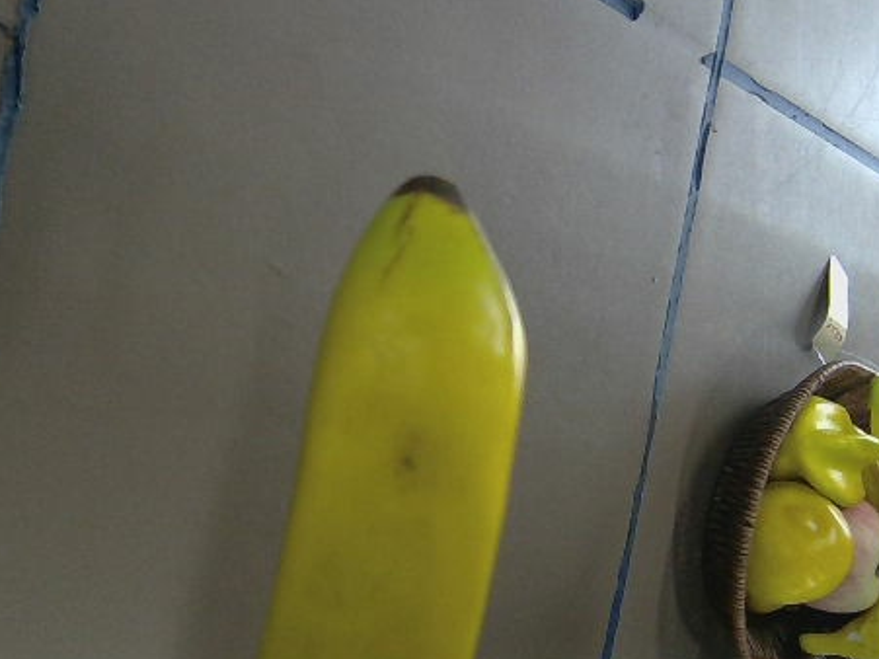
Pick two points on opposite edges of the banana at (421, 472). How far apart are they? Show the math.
True size ≈ 3.1 cm
Edge pixels: (304, 447), (508, 491)
Size in the image = √((508 − 304)² + (491 − 447)²) = 209 px
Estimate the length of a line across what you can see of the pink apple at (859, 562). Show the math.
True size ≈ 7.1 cm
Edge pixels: (843, 613), (877, 511)
Size in the image = √((877 − 843)² + (613 − 511)²) = 108 px
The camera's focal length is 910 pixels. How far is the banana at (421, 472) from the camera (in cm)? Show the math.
Distance from the camera = focal length × true size ÷ size in the image = 910 × 3.1 ÷ 209 = 13.5 cm
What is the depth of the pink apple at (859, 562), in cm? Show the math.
Distance from the camera = focal length × true size ÷ size in the image = 910 × 7.1 ÷ 108 = 59.8 cm
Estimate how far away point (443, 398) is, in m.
0.127
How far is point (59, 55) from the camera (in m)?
0.273
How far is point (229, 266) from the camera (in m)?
0.323
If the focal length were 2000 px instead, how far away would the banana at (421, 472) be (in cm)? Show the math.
Distance from the camera = focal length × true size ÷ size in the image = 2000 × 3.1 ÷ 209 = 29.7 cm
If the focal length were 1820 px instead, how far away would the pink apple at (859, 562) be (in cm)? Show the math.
Distance from the camera = focal length × true size ÷ size in the image = 1820 × 7.1 ÷ 108 = 119.6 cm
